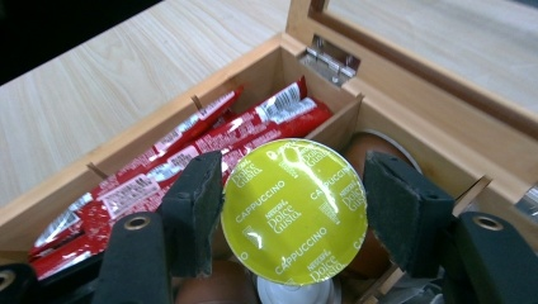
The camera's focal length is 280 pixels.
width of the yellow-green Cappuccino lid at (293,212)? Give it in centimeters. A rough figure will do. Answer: Just about 4 centimeters.
